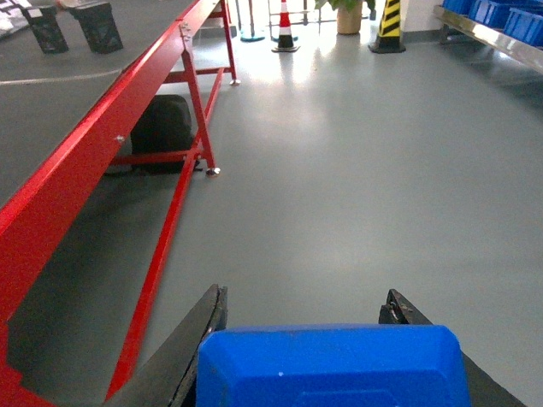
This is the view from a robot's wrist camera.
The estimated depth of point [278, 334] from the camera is six centimetres.
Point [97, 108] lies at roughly seventy-nine centimetres from the camera.
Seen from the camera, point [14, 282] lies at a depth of forty-nine centimetres.
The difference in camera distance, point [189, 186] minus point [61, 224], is one hundred thirty-two centimetres.
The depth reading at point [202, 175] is two hundred centimetres.
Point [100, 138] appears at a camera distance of seventy-six centimetres.
